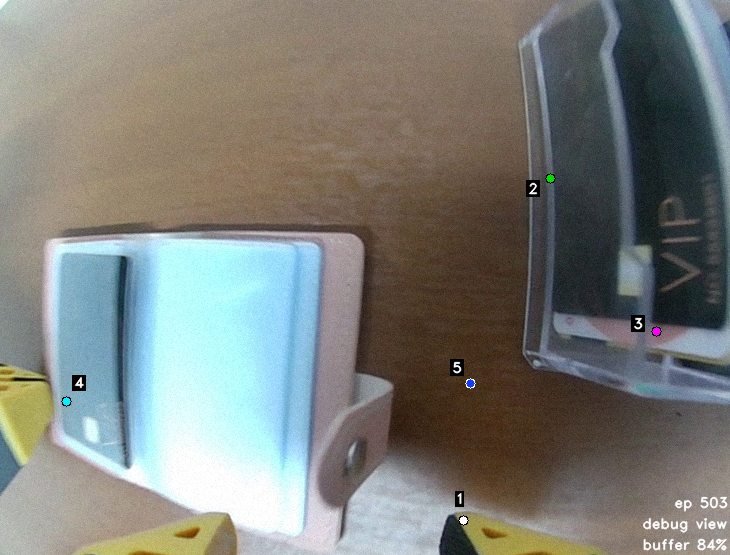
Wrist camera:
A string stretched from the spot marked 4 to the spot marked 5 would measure 16.7 cm.
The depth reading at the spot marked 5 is 11.7 cm.
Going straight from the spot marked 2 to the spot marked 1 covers 9.1 cm.
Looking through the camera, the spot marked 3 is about 6.8 cm away.
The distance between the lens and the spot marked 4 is 14.4 cm.
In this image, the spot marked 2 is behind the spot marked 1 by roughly 3.0 cm.
